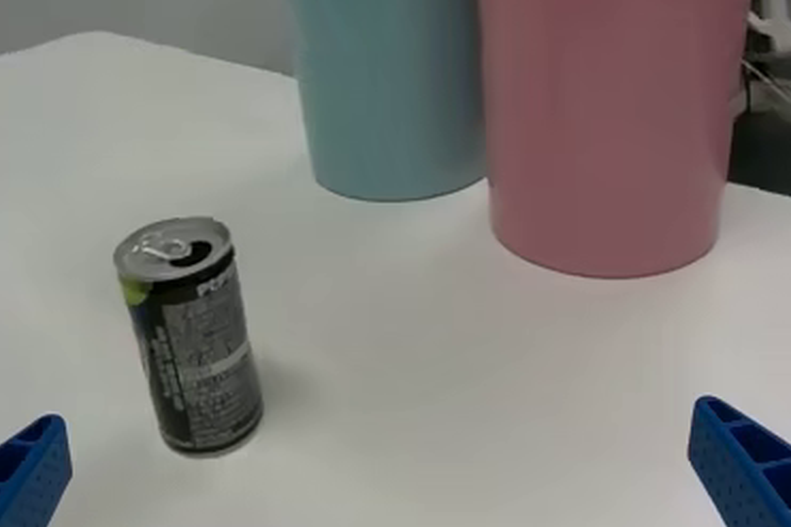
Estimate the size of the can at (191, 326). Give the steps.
Real size ≈ 11.5 cm
Edge pixels: (165, 220), (223, 454)
Apparent size = √((223 - 165)² + (454 - 220)²) = 241 px
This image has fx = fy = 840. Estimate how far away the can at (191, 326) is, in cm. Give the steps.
Depth = focal length × real size / apparent size = 840 × 11.5 / 241 = 40.1 cm
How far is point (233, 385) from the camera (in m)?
0.389
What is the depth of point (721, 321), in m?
0.458
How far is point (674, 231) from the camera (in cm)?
49.0
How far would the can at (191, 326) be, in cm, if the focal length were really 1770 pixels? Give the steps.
Depth = focal length × real size / apparent size = 1770 × 11.5 / 241 = 84.5 cm
